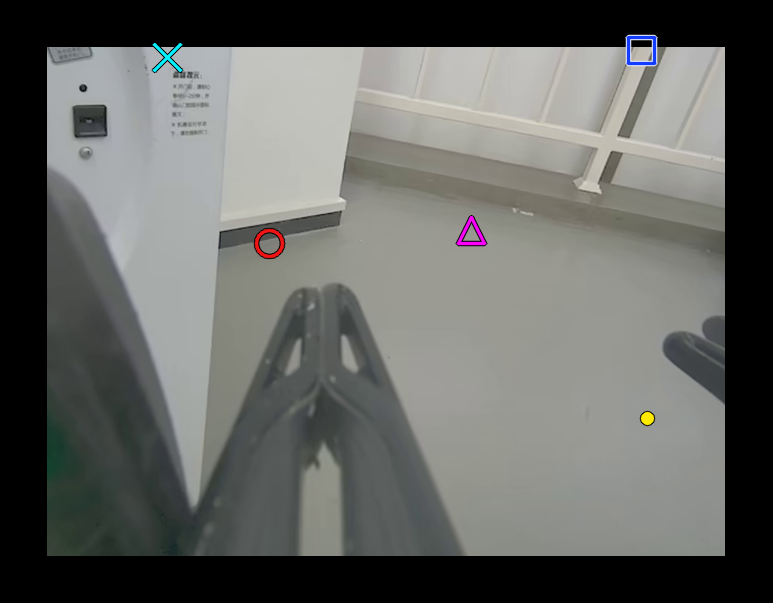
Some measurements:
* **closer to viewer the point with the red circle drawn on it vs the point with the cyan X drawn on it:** the point with the cyan X drawn on it
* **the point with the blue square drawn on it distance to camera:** 168 cm
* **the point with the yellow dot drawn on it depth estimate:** 102 cm
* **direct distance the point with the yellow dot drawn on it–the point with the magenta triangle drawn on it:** 72 cm
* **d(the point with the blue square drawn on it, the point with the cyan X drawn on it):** 172 cm
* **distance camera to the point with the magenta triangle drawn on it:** 158 cm
